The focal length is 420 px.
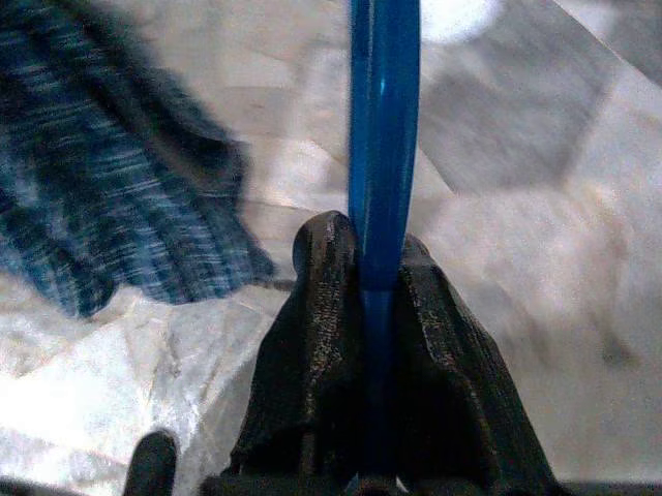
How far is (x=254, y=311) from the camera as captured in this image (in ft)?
2.289

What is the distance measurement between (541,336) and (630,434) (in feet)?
0.559

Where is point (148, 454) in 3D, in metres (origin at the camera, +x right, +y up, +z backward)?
(-0.265, -0.308, -0.610)

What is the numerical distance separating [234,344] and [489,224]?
47.2 cm

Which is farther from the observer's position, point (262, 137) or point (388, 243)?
point (262, 137)

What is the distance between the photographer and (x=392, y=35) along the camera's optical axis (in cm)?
6.2

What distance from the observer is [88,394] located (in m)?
0.671

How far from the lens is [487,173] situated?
74.9 centimetres

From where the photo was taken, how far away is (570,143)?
75.9cm

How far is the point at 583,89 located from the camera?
0.799 metres

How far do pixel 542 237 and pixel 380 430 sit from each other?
72.6 centimetres

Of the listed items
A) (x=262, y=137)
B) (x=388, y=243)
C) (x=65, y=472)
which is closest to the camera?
(x=388, y=243)

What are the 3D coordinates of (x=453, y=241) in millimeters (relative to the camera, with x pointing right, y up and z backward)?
(208, 3, -712)

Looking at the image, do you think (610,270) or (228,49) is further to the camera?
(228,49)

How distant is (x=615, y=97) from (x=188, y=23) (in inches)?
35.54

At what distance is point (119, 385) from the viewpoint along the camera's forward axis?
67.2 centimetres

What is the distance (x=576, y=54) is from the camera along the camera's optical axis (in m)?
0.829

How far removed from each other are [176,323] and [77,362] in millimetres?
172

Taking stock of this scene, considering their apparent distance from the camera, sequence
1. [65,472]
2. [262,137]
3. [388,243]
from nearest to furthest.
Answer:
[388,243] → [65,472] → [262,137]

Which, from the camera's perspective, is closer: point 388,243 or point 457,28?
point 388,243

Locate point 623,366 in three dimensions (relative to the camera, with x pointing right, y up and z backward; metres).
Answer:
(0.442, -0.186, -0.632)

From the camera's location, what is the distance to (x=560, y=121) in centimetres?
77.7

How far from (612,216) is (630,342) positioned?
0.208 meters
